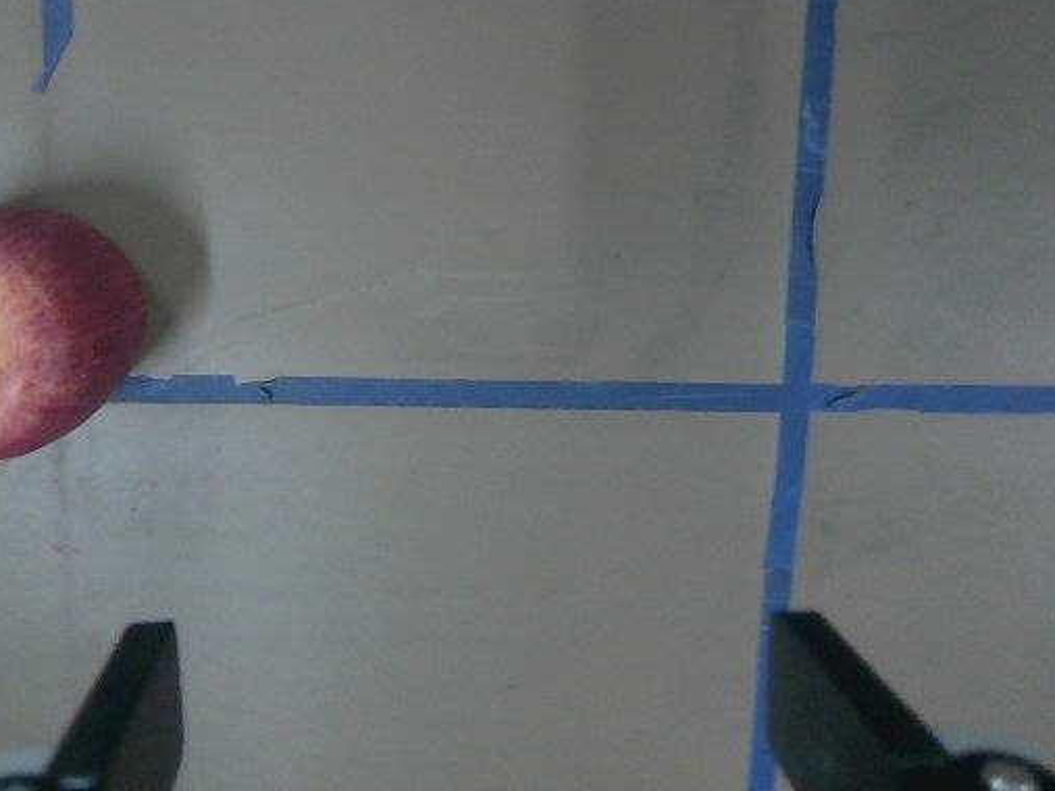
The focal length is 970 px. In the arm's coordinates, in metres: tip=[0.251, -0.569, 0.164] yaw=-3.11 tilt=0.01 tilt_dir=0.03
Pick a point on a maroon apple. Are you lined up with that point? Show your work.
Maroon apple: at (1, 321)
Where the gripper would land: (439, 407)
Offset right in the image ≈ -0.118 m
Offset up in the image ≈ 0.041 m
Image right, in the arm's axes = (cos(yaw), sin(yaw)) = (cos(-3.11), sin(-3.11)) = (-1.000, -0.032)
Image up, in the arm's axes = (-sin(yaw), cos(yaw)) = (0.032, -1.000)
Move = offset right × image right + offset up × image up = -0.118 × (-1.000, -0.032) + 0.041 × (0.032, -1.000) = (0.119, -0.037) m
Goal = tip + move = (0.251, -0.569) + (0.119, -0.037) = (0.370, -0.606) m
Distance to move = √(0.119² + (-0.037)²) = 0.125 m
Lined up (within 0.02 m)? 0.125 ≥ 0.02, so no
